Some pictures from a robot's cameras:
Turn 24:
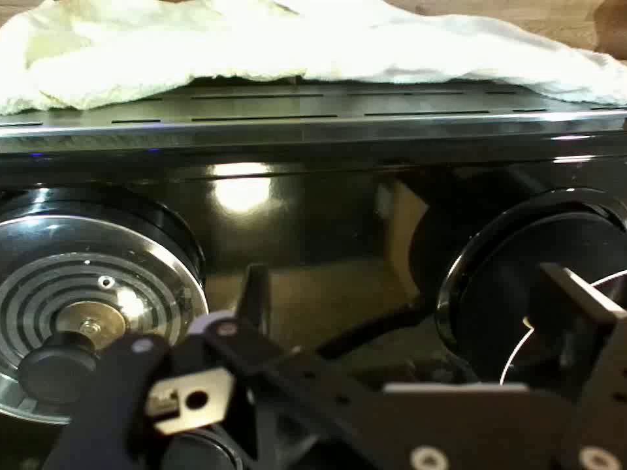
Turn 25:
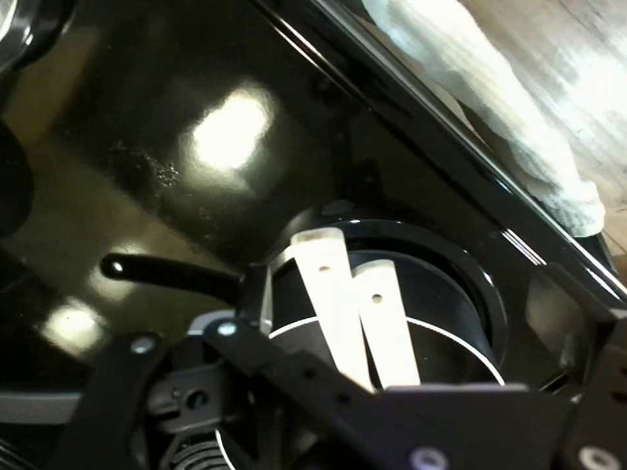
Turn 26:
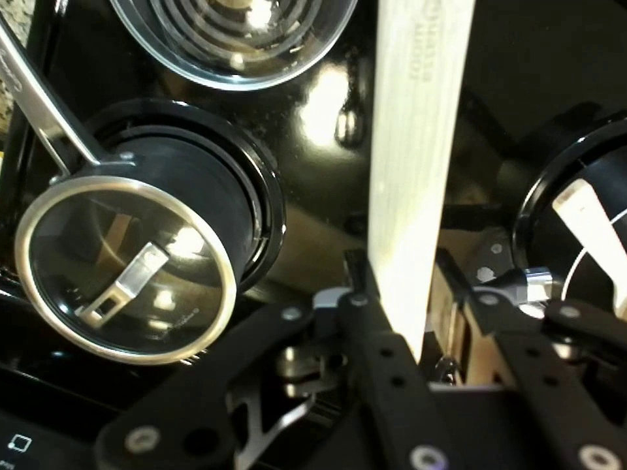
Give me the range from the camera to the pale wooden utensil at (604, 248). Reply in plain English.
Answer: Estimated at 428 millimetres.
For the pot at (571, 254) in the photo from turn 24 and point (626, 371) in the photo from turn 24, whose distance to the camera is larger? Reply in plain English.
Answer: The pot at (571, 254) in the photo from turn 24 is further away.
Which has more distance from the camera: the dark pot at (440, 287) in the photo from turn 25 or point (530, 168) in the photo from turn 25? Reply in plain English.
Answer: Point (530, 168) in the photo from turn 25 lies farther out.
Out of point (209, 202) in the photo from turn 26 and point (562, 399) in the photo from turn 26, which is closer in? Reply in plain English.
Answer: It's point (562, 399) in the photo from turn 26.
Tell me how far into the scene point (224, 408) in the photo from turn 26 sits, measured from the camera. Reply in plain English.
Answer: It's roughly 89 millimetres from the lens.
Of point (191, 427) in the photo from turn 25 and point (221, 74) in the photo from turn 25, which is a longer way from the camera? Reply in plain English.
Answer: Point (221, 74) in the photo from turn 25 is further.
